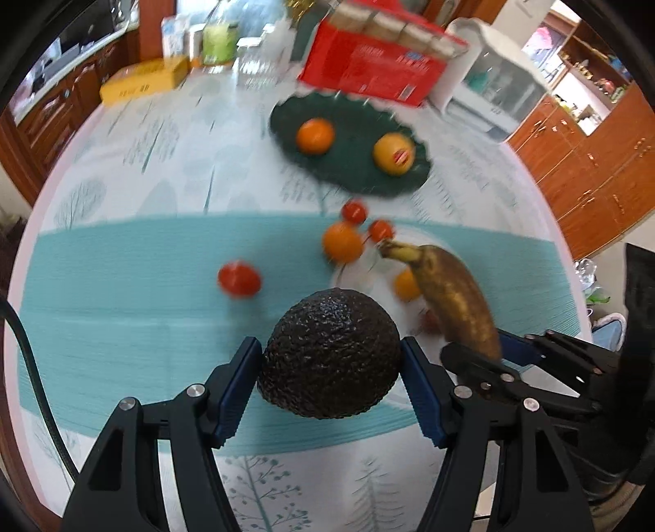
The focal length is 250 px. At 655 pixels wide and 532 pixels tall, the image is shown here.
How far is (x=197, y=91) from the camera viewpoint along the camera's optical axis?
327 mm

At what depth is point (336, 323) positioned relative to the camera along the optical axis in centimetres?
10.5

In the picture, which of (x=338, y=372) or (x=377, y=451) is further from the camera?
(x=377, y=451)

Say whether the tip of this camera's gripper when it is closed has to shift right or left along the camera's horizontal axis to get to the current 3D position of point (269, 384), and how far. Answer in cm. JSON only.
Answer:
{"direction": "left", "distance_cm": 2.6}

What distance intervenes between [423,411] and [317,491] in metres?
0.172

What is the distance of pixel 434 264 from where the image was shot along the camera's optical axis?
0.449 ft

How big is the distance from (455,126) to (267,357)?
0.669m

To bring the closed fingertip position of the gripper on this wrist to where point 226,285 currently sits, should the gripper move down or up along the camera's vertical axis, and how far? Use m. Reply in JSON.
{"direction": "up", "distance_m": 0.028}

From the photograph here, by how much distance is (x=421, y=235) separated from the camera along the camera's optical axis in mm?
304

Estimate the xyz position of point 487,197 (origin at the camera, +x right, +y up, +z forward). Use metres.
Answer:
(0.311, 0.155, 0.395)

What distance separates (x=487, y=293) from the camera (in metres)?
0.300

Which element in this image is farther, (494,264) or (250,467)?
(494,264)

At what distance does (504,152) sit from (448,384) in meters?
0.788

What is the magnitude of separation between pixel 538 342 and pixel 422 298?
0.150m

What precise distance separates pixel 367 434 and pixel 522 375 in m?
0.260

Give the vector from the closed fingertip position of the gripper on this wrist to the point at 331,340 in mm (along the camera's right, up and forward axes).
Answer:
(3, 9, -29)

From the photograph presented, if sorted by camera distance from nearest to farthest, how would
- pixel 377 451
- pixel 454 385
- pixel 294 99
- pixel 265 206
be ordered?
1. pixel 454 385
2. pixel 377 451
3. pixel 265 206
4. pixel 294 99

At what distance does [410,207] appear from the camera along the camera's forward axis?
318 mm

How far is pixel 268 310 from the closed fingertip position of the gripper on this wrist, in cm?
10.5

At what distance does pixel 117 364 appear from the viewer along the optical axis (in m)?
0.162

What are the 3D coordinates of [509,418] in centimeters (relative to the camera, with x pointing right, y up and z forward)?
(6.4, -5.0, 6.0)

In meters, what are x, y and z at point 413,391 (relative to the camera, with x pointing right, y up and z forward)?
(0.037, -0.048, 0.093)

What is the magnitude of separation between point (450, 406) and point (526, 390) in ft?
0.196

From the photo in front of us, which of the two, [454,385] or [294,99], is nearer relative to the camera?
[454,385]

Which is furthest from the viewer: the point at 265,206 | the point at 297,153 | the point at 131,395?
the point at 297,153

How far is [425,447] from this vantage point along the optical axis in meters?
0.203

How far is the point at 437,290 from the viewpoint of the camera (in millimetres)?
139
